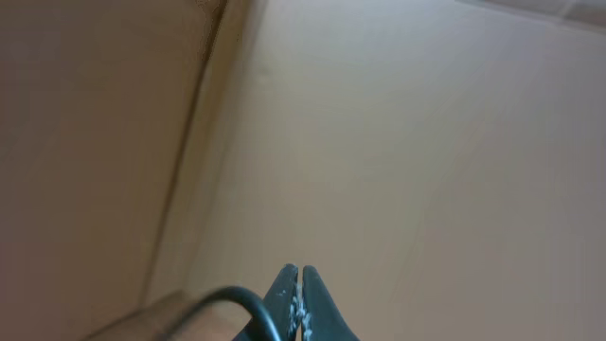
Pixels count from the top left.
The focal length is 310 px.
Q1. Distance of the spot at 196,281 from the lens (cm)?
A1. about 71.7 centimetres

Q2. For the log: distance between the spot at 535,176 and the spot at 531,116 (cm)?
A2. about 8.8 centimetres

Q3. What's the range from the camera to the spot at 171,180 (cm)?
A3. about 59.2 centimetres

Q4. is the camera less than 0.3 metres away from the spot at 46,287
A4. no

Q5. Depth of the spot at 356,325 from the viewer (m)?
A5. about 0.572 metres

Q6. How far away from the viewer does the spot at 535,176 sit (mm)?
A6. about 448 millimetres

